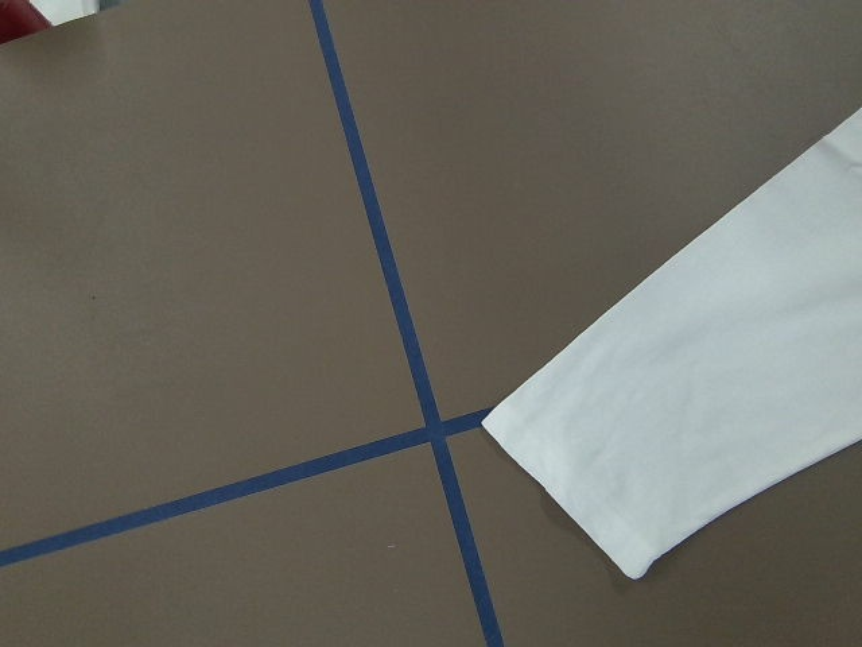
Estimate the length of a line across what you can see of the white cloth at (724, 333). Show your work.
Physical size: about 14.9 cm
Opposite edges: (668, 262), (824, 457)
Apparent size = sqrt((824 - 668)^2 + (457 - 262)^2) = 250 px
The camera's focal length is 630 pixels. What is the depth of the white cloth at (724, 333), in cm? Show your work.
Depth = focal length * physical size / apparent size = 630 * 14.9 / 250 = 37.5 cm
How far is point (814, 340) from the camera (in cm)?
39.1
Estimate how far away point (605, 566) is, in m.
0.37
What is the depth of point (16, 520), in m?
0.41
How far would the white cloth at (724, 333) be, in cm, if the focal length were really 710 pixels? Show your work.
Depth = focal length * physical size / apparent size = 710 * 14.9 / 250 = 42.3 cm
